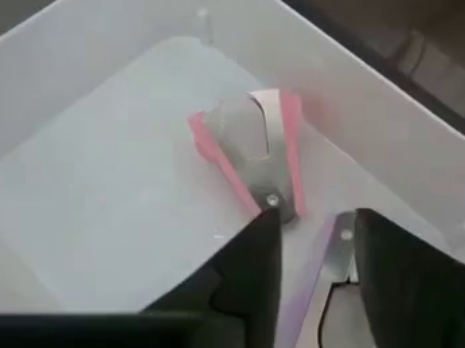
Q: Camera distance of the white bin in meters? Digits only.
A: 0.174
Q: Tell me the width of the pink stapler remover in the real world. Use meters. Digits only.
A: 0.037
